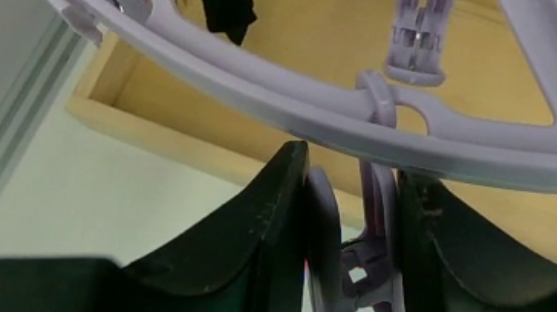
<question>how far is the small lilac plastic clip located at x=368, y=288 away from the gripper tips
In cm, please.</question>
<answer>3.4 cm</answer>
